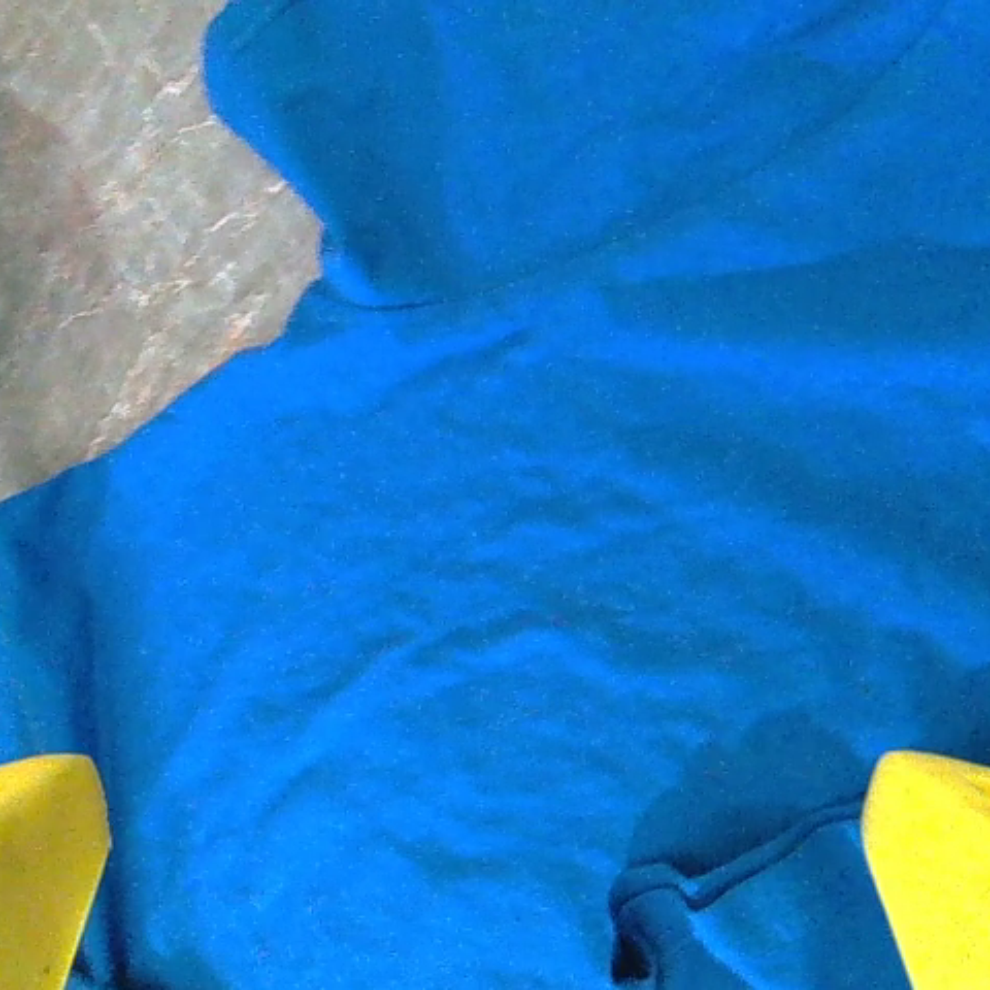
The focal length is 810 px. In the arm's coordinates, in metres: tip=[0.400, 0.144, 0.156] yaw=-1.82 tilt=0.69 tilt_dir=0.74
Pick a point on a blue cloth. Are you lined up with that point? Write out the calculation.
Blue cloth: at (667, 475)
Where the gripper would land if lowered straight down: (775, 592)
Gap right in the picture: about -0.030 m
Gap up in the picture: about 0.028 m
Picture right, in the arm's axes = (cos(yaw), sin(yaw)) = (cos(-1.82), sin(-1.82)) = (-0.247, -0.969)
Picture up, in the arm's axes = (-sin(yaw), cos(yaw)) = (0.969, -0.247)
Move = gap right * picture right + gap up * picture up = -0.030 * (-0.247, -0.969) + 0.028 * (0.969, -0.247) = (0.035, 0.022) m
Target = tip + move = (0.400, 0.144) + (0.035, 0.022) = (0.435, 0.166) m
Length of the move = sqrt(0.035^2 + 0.022^2) = 0.041 m
Lined up (within 0.02 m)? 0.041 >= 0.02, so no
